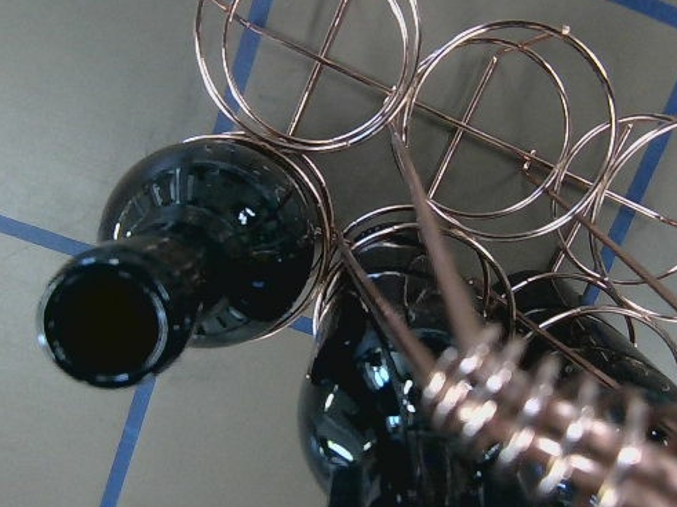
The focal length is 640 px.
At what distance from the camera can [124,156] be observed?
0.371 metres

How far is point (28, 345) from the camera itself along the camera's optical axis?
39.9 centimetres

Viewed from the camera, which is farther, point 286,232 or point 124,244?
point 286,232

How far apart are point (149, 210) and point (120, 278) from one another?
7.7 cm

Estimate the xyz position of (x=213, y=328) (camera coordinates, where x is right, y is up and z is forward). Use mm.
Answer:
(-40, -24, 207)

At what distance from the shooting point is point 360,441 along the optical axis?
17.1cm

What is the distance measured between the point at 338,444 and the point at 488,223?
0.223 meters

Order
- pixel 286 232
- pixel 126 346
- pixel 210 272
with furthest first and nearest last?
1. pixel 286 232
2. pixel 210 272
3. pixel 126 346

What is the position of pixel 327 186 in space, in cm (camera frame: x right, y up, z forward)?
(-0.6, 3.9, 37.0)

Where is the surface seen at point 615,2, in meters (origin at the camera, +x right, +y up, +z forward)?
(0.152, 0.138, 0.343)

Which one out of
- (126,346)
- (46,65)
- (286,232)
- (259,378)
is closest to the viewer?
(126,346)

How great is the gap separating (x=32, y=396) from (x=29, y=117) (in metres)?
0.170

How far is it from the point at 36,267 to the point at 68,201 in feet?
0.149

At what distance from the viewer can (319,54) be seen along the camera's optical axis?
0.354 metres

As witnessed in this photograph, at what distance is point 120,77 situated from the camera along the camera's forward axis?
362 mm

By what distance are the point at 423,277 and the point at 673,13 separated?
22.0 centimetres

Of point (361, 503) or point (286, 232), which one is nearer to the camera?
point (361, 503)

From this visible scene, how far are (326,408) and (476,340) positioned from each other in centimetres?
5.3

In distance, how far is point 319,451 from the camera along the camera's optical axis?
18.8 cm

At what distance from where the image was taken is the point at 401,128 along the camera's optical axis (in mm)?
352

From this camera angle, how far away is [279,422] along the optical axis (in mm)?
405

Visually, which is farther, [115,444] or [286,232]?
[115,444]

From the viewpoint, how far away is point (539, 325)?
0.280m
